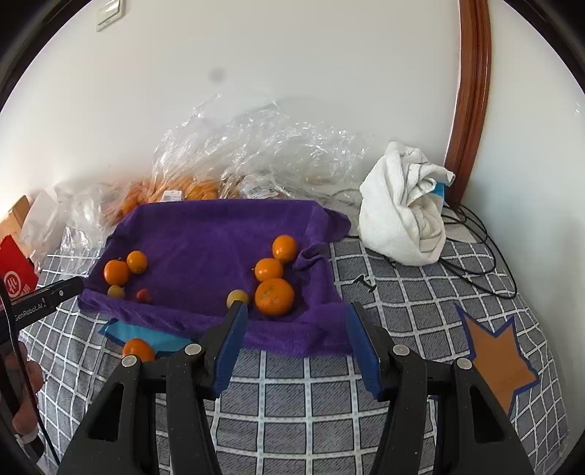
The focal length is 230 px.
Question: Tell me how far into the scene the loose orange near 138,350 sits, measured from the camera. [inches]
Answer: I'd say 6.8 in.

Question: From where this photo was taken, how far away is the spot at 140,344 in inches?
Answer: Estimated at 7.2 in.

Question: How far is the white bundled cloth near 402,219 from where the picture was taken in inches?
Answer: 10.2 in.

Question: What's the distance from my viewpoint to the grey checked cloth near 311,384 in inches?
Answer: 7.2 in, roughly.

